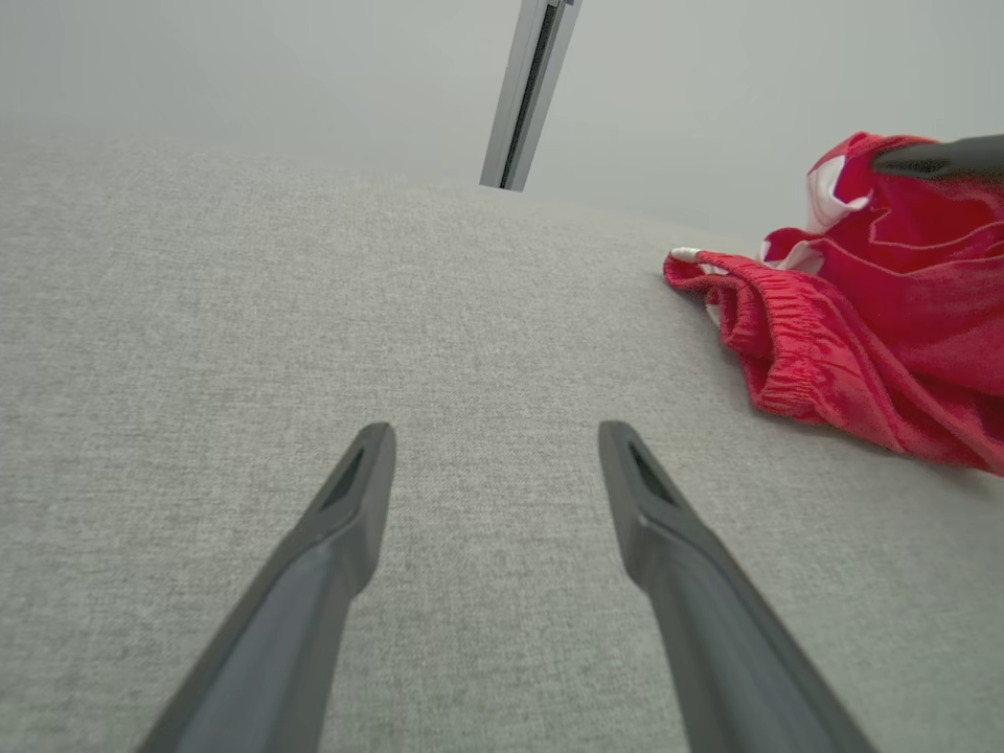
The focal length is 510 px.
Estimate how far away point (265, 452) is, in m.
0.15
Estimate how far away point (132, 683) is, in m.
0.11
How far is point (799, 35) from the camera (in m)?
0.66
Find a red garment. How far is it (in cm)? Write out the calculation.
Pixel: (942, 346)
Edges: (877, 442), (958, 180)
Span in pixels = √((958 − 877)² + (442 − 180)²) = 274 px
Real span ≈ 11.6 cm
Distance = focal length × real span ÷ span in pixels = 510 × 11.6 ÷ 274 = 21.6 cm
